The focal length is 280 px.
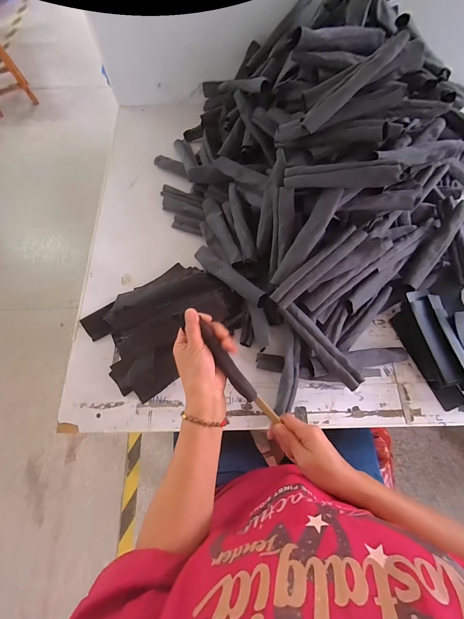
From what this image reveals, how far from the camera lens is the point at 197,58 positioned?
32.04 inches

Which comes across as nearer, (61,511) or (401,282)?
(401,282)

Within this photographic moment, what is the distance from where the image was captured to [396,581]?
21.9 centimetres

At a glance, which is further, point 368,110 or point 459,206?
point 459,206

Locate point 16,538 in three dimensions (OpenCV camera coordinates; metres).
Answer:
(-0.822, 0.877, 1.065)

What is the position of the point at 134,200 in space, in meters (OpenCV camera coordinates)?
(-0.235, -0.263, 0.674)

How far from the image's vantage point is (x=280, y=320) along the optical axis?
1.723 feet

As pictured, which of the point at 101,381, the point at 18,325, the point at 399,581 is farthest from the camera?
the point at 18,325

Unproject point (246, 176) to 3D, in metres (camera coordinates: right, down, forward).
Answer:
(0.030, -0.269, 0.565)

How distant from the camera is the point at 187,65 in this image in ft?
2.691

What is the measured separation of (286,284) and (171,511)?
36.3 cm

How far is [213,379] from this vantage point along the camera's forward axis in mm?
388

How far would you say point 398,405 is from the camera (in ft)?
1.666

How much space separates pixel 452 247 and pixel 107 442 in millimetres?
1333

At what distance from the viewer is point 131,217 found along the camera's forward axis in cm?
65.5

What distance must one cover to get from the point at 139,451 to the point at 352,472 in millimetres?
1042

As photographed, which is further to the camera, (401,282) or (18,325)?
(18,325)

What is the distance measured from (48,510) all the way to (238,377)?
1230mm

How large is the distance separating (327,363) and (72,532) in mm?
1232

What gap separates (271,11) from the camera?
757 millimetres

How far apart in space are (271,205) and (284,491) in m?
0.441

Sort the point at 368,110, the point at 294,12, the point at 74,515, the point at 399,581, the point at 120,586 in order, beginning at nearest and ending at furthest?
the point at 399,581, the point at 120,586, the point at 368,110, the point at 294,12, the point at 74,515

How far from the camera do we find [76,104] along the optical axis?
2.043 m
